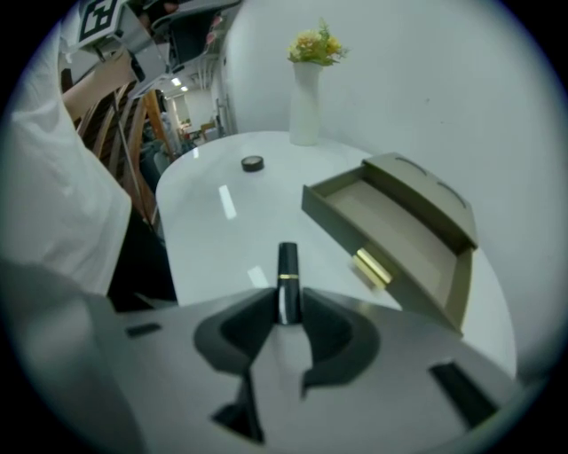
Can you tell how far the point at (232, 147) is from the camera in centimetres? Answer: 39.4
How much further from the camera does the point at (188, 170) appear to be than the open olive box at (400, 222) in centimetres? Answer: 12.8
What depth would a depth sensor at the camera report for the black lipstick at (287, 267) in centimetres? Answer: 12.5
For the point at (246, 114) and the point at (398, 162), which is farther from the camera? Answer: point at (246, 114)
